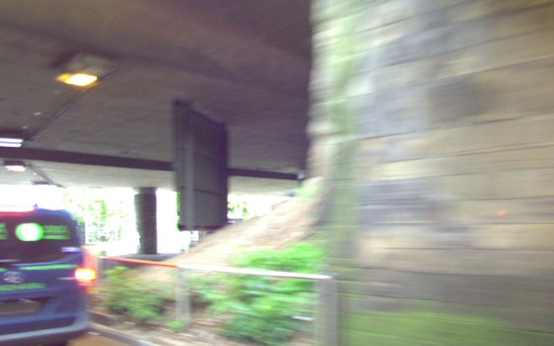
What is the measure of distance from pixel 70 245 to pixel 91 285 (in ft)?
1.99

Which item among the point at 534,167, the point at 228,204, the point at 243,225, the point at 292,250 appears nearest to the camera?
the point at 534,167

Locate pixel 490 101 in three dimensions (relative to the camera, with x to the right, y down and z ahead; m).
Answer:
(1.81, -0.58, 4.72)

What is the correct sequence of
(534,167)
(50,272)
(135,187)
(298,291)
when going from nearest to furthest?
(534,167), (50,272), (298,291), (135,187)

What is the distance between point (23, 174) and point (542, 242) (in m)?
24.7

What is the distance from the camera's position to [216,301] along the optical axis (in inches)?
297

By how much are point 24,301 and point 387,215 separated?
3917 millimetres

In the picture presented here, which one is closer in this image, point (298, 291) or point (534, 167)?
point (534, 167)

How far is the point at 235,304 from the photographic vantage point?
674cm

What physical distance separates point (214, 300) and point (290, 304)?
158 centimetres

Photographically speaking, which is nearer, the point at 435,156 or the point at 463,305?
the point at 463,305

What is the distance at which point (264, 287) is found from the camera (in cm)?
684

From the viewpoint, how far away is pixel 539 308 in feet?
13.9

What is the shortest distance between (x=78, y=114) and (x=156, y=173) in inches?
548

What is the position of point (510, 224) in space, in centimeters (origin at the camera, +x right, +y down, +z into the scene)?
(194, 41, 453)

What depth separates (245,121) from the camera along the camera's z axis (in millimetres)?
15227

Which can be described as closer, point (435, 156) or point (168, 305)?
point (435, 156)

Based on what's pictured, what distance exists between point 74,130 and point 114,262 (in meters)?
7.83

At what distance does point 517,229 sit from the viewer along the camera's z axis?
4479 mm

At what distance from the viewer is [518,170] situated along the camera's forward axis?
4556mm

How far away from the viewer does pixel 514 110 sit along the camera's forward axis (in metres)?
4.61

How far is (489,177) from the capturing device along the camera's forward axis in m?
4.71

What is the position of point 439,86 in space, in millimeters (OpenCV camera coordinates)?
(1485, -755, 5103)
